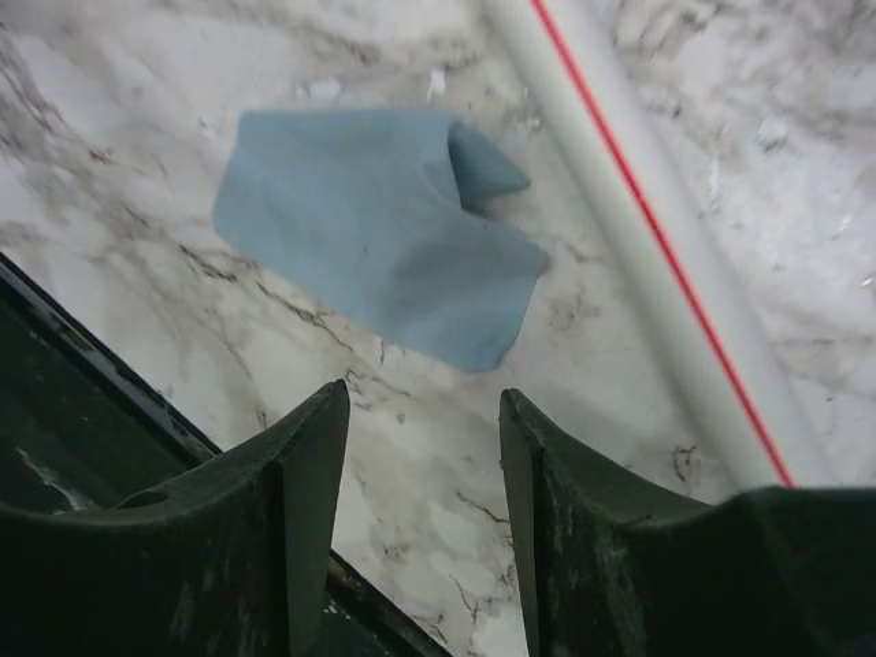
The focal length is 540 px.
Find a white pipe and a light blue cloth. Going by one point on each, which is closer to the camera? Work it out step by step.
White pipe: at (701, 320), depth ~ 13.7 cm
Light blue cloth: at (345, 201), depth ~ 19.4 cm
Compare the depths: 13.7 < 19.4
Closer to the camera: white pipe
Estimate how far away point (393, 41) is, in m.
0.178
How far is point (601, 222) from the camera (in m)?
0.150
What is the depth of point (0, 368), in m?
0.276
